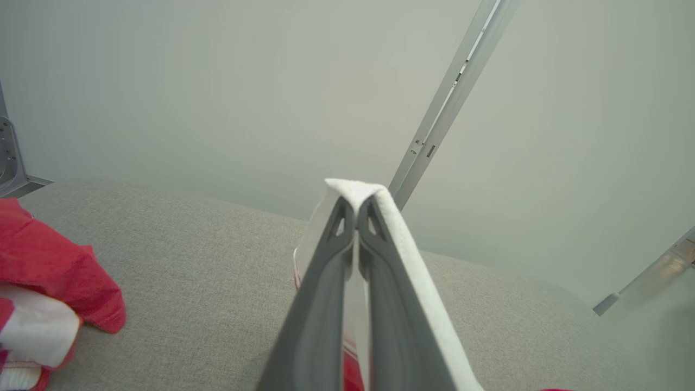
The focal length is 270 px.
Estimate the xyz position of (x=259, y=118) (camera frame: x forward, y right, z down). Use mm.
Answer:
(629, -206, -164)

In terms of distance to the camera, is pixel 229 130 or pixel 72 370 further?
pixel 229 130

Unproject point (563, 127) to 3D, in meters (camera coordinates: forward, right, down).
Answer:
(0.688, 0.582, -0.160)

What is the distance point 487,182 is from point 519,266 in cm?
40.3

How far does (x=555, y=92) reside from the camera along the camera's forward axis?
0.641m

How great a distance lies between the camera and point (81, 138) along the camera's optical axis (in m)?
0.632

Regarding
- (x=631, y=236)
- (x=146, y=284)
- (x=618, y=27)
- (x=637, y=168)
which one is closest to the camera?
(x=146, y=284)

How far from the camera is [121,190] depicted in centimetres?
39.5

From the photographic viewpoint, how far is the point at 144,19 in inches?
20.19

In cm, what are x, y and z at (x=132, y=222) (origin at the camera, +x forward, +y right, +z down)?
(34.1, -28.2, 4.7)

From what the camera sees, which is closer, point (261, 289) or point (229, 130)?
point (261, 289)

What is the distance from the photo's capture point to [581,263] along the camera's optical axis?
94.3 cm

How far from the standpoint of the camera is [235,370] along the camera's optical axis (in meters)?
0.240

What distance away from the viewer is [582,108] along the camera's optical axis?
2.179 ft

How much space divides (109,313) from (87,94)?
0.615 m

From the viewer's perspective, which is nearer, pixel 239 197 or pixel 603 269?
pixel 239 197

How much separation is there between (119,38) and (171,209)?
0.426 m

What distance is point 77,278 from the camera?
194 millimetres

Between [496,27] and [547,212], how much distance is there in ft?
1.926

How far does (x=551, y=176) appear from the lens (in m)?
0.759

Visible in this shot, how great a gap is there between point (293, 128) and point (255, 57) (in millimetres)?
173

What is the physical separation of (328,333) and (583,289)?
1.403 metres

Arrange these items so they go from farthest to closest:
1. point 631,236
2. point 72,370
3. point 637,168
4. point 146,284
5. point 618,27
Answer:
point 631,236, point 637,168, point 618,27, point 146,284, point 72,370
